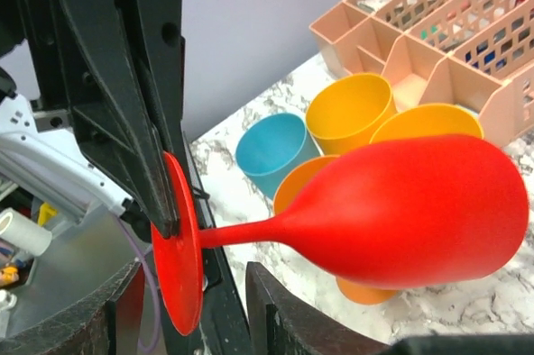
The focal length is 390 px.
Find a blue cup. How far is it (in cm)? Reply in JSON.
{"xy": [276, 146], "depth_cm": 45.0}
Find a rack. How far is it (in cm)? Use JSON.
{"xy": [488, 56], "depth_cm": 45.3}
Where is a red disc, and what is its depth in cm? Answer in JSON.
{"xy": [178, 250], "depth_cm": 16.7}
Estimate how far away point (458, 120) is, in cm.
30.7
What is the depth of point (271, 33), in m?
0.718
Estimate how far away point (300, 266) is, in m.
0.503
